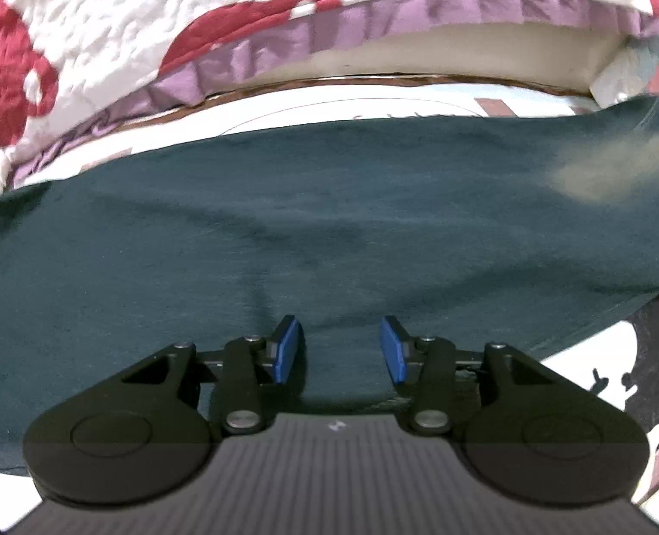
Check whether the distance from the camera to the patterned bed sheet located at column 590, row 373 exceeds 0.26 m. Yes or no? No
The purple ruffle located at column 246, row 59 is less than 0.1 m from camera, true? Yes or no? No
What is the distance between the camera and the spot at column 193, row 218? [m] 0.184 m
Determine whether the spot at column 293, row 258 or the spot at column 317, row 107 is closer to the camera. The spot at column 293, row 258
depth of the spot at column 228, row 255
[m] 0.174 m
